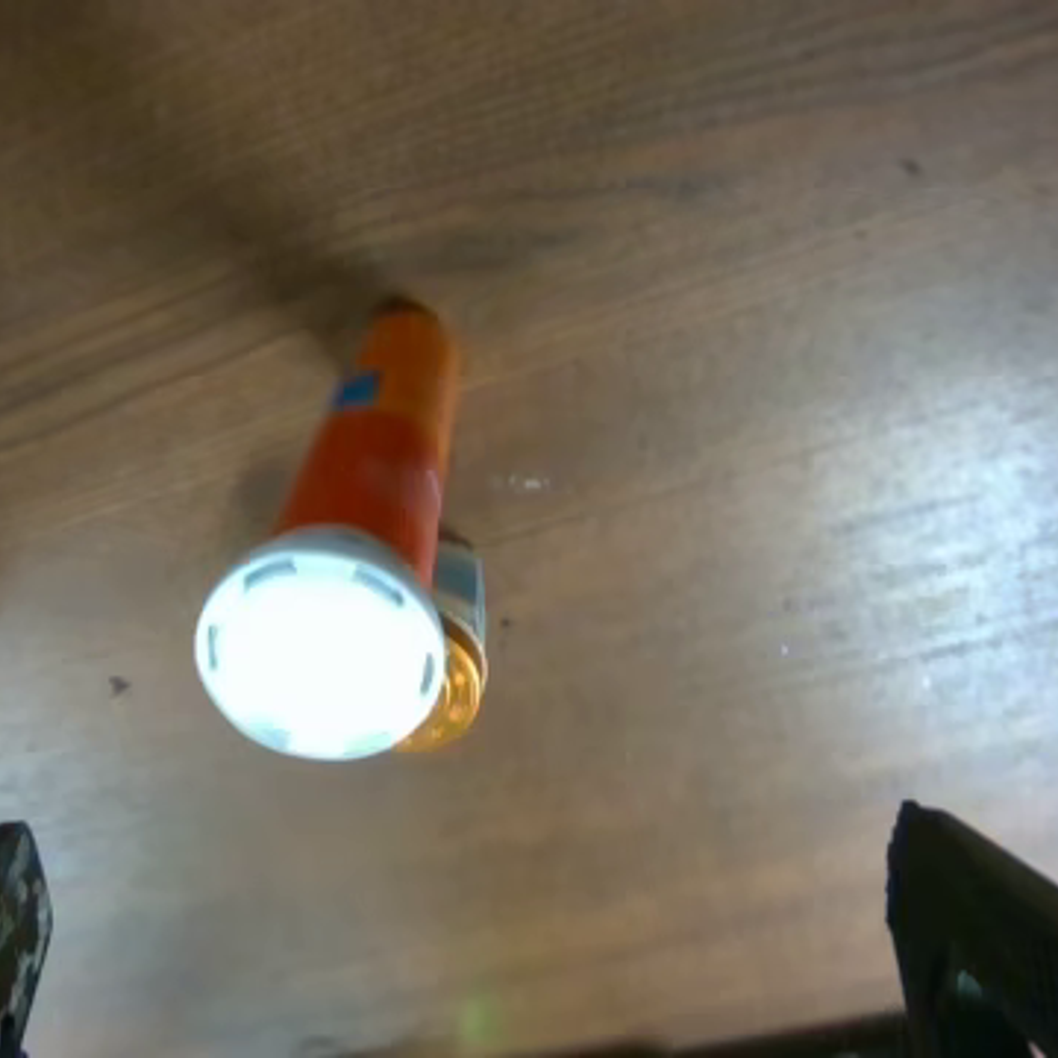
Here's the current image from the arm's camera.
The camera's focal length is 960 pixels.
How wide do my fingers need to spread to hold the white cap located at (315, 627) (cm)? 3.3 cm.
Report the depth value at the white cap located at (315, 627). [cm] 12.5 cm.
